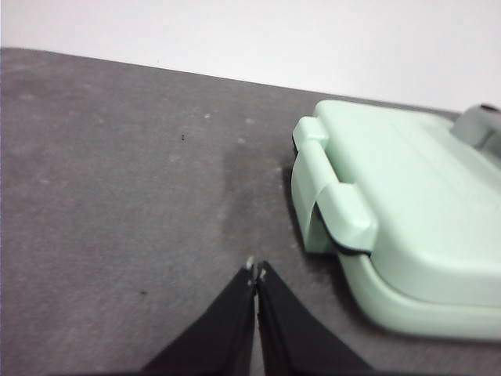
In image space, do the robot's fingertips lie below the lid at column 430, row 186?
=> yes
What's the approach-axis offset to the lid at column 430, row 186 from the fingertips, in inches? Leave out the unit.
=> 5.6
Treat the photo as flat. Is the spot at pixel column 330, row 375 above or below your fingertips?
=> below
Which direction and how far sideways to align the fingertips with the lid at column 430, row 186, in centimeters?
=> right by 12.7
